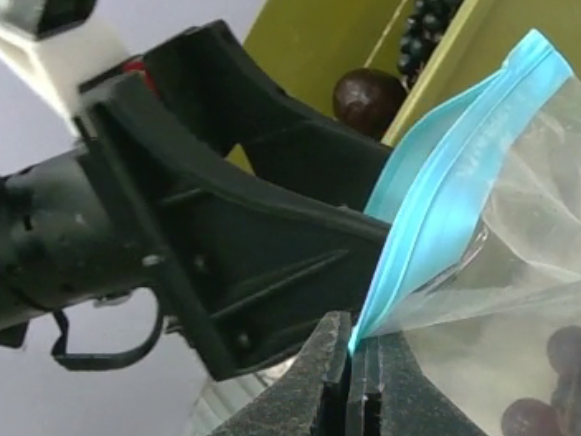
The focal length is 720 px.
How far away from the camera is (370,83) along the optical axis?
1.970ft

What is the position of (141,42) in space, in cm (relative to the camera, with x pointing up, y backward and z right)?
(16.3, -69.4, -13.5)

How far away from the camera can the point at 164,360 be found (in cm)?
78.4

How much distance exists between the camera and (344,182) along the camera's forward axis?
298mm

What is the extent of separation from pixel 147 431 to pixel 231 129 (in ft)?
1.901

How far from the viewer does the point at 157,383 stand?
2.584 ft

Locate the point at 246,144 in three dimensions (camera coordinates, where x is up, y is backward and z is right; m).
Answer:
(0.030, -0.300, -0.017)

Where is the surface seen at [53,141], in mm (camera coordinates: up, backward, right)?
(69, -686, -211)

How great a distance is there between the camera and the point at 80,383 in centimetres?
75.3

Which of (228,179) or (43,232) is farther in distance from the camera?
(43,232)

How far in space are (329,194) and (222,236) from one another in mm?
86

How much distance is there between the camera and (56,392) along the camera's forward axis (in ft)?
2.449

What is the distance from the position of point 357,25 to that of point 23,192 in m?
0.430

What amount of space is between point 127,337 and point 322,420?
0.696 metres

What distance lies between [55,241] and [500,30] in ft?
0.840

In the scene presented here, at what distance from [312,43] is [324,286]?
433 mm

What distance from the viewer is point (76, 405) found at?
0.758 meters

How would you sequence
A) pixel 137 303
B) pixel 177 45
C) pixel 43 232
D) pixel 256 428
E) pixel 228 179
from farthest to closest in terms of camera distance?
1. pixel 137 303
2. pixel 177 45
3. pixel 43 232
4. pixel 228 179
5. pixel 256 428

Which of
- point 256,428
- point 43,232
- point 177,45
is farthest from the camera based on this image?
point 177,45

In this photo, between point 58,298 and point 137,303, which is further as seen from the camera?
point 137,303

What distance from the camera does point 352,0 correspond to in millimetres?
621

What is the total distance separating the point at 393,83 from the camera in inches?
23.84
